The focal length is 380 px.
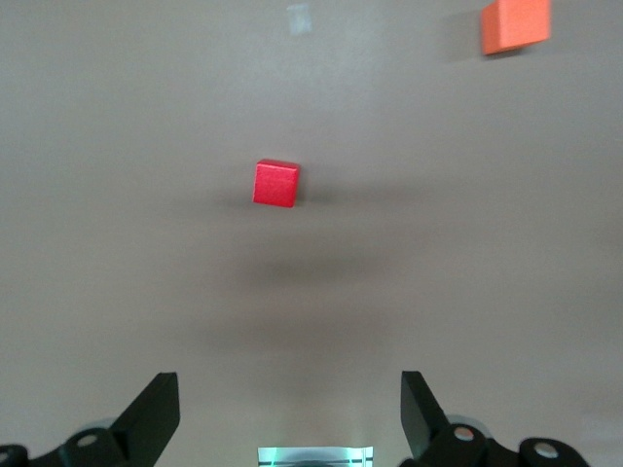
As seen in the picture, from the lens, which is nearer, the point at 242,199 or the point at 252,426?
the point at 242,199

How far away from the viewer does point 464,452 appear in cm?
9.6

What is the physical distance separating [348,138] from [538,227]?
285mm

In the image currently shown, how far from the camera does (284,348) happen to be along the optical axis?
56.6cm

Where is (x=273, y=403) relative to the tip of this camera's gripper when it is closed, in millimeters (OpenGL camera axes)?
(-56, -201, -433)

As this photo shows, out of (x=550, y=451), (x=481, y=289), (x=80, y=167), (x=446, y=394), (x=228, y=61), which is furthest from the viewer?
(x=446, y=394)

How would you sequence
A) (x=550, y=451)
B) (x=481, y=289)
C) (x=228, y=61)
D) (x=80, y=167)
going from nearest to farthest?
(x=550, y=451) < (x=228, y=61) < (x=80, y=167) < (x=481, y=289)

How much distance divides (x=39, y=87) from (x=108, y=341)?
35.7 centimetres

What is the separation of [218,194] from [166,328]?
221mm

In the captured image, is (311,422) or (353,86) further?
(311,422)

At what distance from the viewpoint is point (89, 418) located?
609mm

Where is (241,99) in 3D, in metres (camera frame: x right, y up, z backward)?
(-0.088, 0.167, -0.456)

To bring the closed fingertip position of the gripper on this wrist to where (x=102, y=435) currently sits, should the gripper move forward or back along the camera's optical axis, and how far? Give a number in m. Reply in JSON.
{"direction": "back", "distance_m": 0.058}

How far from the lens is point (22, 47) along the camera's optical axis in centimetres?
43.8

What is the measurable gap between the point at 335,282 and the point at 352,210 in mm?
106

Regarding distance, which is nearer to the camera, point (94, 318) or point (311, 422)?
point (94, 318)

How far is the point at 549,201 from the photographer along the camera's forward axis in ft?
1.622

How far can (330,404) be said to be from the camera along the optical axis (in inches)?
23.52

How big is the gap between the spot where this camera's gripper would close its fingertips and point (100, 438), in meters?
0.078

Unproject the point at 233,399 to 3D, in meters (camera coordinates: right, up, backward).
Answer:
(-0.129, -0.256, -0.596)

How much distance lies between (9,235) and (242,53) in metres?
0.402

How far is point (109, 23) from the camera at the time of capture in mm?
430

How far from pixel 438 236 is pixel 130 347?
1.572ft

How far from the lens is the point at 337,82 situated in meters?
0.450

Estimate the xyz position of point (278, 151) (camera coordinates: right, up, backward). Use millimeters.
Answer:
(-45, 109, -475)

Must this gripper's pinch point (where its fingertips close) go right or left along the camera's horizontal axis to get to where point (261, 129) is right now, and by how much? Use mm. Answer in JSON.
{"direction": "left", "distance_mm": 56}

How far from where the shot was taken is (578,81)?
0.448 m
